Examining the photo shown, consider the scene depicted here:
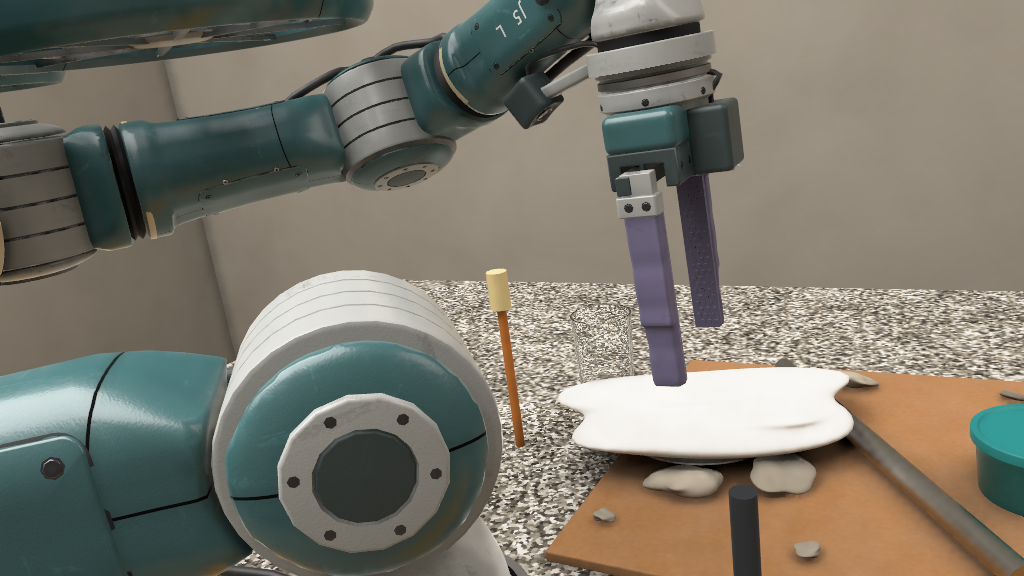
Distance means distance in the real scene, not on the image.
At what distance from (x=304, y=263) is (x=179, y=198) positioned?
178.3 cm

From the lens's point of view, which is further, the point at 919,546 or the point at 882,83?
the point at 882,83

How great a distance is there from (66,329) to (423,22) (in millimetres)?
1207

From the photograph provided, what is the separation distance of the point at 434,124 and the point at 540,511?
0.393m

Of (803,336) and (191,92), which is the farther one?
(191,92)

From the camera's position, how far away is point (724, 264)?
1650 millimetres

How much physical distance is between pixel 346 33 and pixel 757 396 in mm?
1516

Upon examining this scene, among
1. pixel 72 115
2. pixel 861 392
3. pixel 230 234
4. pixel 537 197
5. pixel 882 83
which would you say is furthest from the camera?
pixel 230 234

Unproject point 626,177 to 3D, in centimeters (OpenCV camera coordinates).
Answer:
(5.9, -5.7, 40.4)

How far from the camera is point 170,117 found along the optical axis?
2.282m

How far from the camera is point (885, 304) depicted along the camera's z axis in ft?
3.744

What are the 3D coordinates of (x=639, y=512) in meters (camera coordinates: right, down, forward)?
(0.113, 0.198, 0.695)

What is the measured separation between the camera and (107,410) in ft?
0.501

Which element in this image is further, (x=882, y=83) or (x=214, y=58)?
(x=214, y=58)

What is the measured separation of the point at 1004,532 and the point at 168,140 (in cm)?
66.5

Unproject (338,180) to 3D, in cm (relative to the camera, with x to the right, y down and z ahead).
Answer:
(-12.2, -7.6, 55.4)

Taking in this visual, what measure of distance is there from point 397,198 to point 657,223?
1657mm

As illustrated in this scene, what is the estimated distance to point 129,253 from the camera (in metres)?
2.178

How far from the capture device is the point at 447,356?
16.0cm

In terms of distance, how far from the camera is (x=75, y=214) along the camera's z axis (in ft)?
1.555

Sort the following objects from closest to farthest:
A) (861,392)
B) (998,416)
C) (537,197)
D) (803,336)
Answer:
(998,416)
(861,392)
(803,336)
(537,197)

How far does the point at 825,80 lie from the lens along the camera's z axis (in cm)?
145.2

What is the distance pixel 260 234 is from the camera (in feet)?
7.502
